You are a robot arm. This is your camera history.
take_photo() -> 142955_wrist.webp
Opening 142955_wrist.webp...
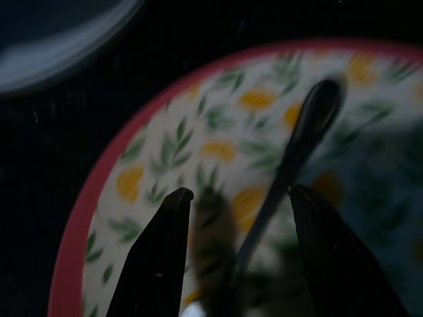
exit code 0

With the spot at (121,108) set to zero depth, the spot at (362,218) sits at -0.072m.
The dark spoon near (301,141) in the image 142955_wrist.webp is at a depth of 0.130m.
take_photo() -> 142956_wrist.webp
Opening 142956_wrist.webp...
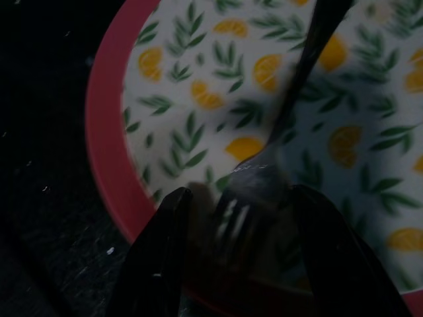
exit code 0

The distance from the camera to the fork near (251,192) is 0.104m.
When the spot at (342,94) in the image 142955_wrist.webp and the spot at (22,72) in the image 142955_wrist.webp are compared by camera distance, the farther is the spot at (22,72) in the image 142955_wrist.webp.
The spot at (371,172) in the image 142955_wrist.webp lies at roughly 0.116m from the camera.
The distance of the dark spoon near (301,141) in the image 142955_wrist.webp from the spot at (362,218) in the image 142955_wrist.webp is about 0.043m.
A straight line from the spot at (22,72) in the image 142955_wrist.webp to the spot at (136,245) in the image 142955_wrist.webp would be 0.209m long.
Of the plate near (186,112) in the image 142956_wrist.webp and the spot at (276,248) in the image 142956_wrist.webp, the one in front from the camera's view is the spot at (276,248) in the image 142956_wrist.webp.
